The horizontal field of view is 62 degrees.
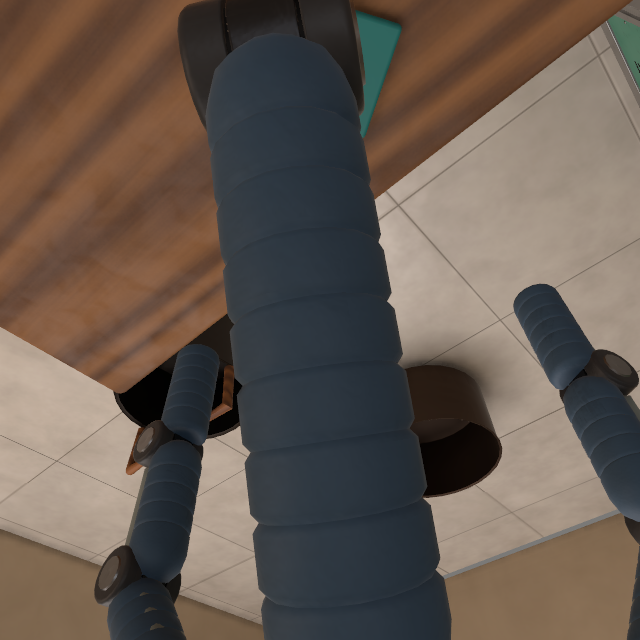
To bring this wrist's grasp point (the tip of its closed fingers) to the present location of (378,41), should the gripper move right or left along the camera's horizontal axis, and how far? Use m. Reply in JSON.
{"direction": "right", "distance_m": 0.026}

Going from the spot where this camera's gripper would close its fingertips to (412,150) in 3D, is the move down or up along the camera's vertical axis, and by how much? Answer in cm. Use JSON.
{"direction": "up", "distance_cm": 9.2}

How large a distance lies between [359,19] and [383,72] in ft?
0.108

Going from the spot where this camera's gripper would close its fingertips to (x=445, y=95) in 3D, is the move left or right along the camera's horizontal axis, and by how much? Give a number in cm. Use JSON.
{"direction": "right", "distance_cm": 7.2}

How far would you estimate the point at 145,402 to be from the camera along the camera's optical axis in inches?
58.48

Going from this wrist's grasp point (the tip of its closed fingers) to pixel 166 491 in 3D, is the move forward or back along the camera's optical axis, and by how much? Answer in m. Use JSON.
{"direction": "back", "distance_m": 0.022}

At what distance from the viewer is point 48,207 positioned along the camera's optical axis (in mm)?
383

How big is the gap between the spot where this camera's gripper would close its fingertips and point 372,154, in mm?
213

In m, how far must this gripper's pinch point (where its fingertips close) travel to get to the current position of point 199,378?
0.068

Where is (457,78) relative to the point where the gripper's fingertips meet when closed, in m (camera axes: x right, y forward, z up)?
(0.078, 0.161, 0.127)

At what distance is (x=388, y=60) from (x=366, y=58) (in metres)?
0.013

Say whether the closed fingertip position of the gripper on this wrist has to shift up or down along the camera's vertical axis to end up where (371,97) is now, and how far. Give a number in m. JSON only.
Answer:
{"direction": "up", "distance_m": 0.115}

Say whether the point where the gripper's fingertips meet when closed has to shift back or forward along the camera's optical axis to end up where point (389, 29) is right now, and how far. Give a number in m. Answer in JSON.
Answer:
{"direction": "forward", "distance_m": 0.136}

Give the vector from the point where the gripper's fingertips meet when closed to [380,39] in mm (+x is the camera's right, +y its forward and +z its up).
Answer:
(27, 139, 140)

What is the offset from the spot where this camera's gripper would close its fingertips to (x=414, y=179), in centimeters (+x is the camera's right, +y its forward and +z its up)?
(21.2, 107.3, 30.3)

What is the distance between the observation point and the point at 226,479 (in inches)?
79.59

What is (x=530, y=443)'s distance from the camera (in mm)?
1941

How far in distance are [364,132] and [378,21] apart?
0.065 meters

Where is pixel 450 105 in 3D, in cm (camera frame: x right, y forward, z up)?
(8.4, 34.6, 13.8)

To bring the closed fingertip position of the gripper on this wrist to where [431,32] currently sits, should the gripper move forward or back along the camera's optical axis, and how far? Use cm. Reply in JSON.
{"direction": "forward", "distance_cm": 14.3}
